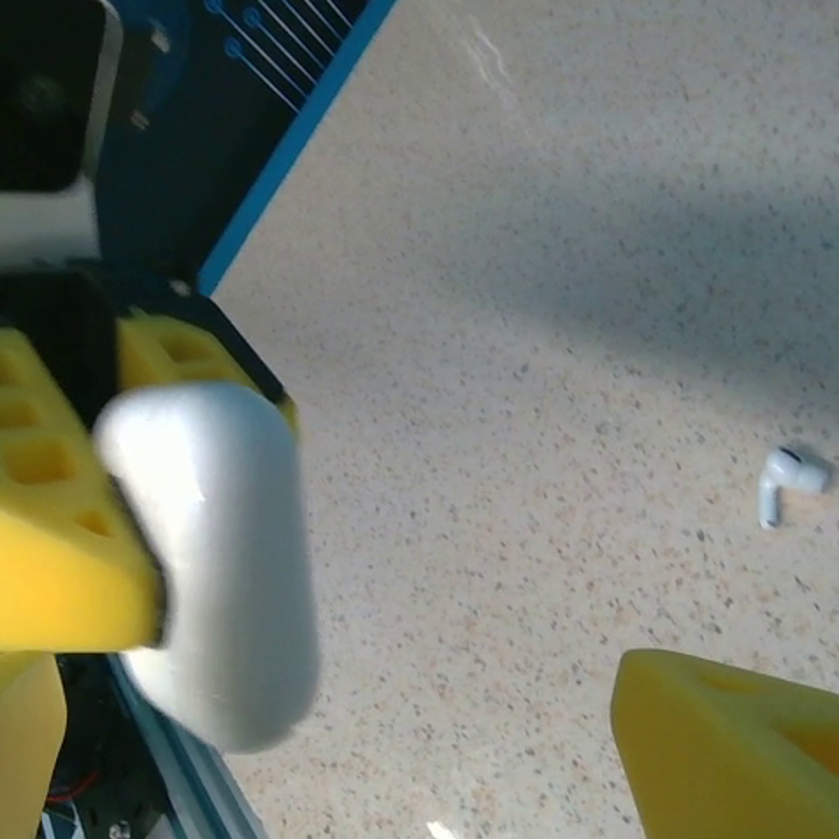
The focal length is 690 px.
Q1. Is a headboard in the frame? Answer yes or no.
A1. no

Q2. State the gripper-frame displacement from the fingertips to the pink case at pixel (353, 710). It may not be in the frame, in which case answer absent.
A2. absent

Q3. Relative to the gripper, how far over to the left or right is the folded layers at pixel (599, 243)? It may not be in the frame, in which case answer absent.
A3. absent

